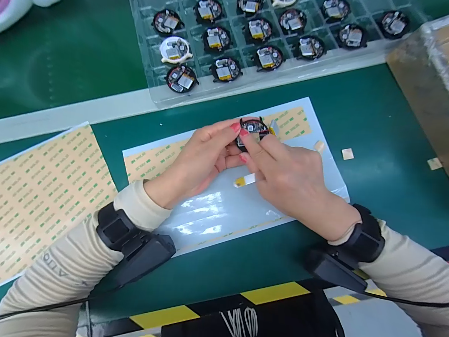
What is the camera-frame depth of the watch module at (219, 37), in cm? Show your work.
Opposite edges: (202, 38), (230, 38)
Actual span parallel to the image plane ≈ 4.7 cm
Apparent span = 230 − 202 = 28 px
Focal length ≈ 190 px
Depth = focal length × actual span / apparent span = 190 × 4.7 / 28 = 31.9 cm
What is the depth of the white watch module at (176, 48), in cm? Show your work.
Opposite edges: (159, 50), (190, 50)
Actual span parallel to the image plane ≈ 5.0 cm
Apparent span = 190 − 159 = 31 px
Depth = focal length × actual span / apparent span = 190 × 5.0 / 31 = 30.6 cm
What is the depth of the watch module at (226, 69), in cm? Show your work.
Opposite edges: (209, 69), (240, 69)
Actual span parallel to the image plane ≈ 4.9 cm
Apparent span = 240 − 209 = 31 px
Depth = focal length × actual span / apparent span = 190 × 4.9 / 31 = 30.0 cm
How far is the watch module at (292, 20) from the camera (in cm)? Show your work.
Opposite edges: (278, 20), (306, 20)
Actual span parallel to the image plane ≈ 4.6 cm
Apparent span = 306 − 278 = 28 px
Depth = focal length × actual span / apparent span = 190 × 4.6 / 28 = 31.2 cm
